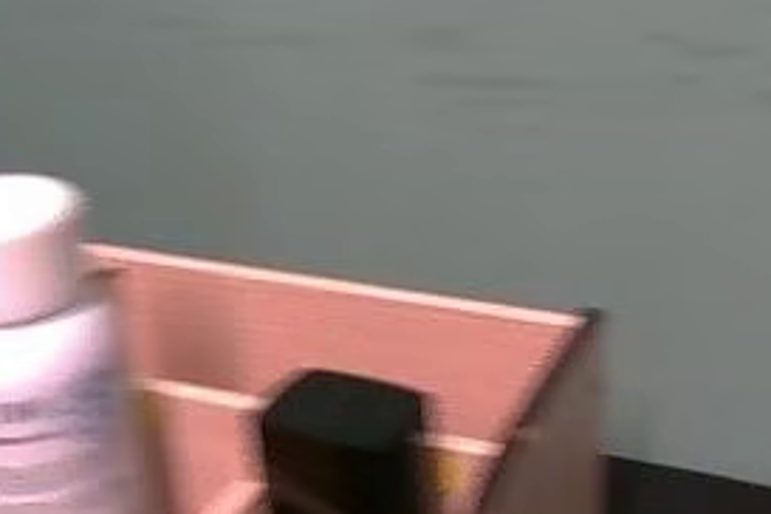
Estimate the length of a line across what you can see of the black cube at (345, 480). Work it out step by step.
Actual size ≈ 3.9 cm
Edge pixels: (264, 480), (433, 480)
Size in the image = 433 − 264 = 169 px
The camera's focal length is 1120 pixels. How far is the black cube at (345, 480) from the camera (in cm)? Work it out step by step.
Distance from the camera = focal length × actual size ÷ size in the image = 1120 × 3.9 ÷ 169 = 25.8 cm
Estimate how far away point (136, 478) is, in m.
0.287
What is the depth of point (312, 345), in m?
0.349
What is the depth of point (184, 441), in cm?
30.9
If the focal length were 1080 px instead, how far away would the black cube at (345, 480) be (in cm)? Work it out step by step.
Distance from the camera = focal length × actual size ÷ size in the image = 1080 × 3.9 ÷ 169 = 24.9 cm
